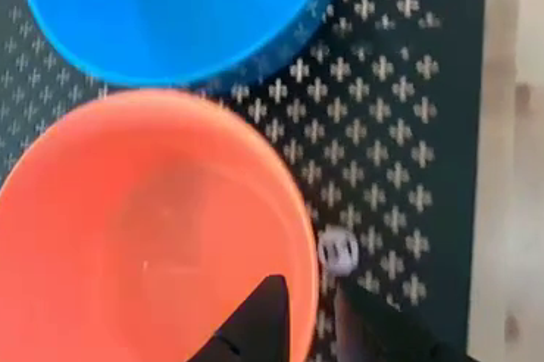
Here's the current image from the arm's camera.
distance camera the orange-red bowl @ (144, 242)
(Unit: millimetres) Return JSON.
=> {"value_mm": 197}
What lateral correction lines the TCP up with the orange-red bowl @ (144, 242) in millimetres? Return JSON. Positive means left.
=> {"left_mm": 64}
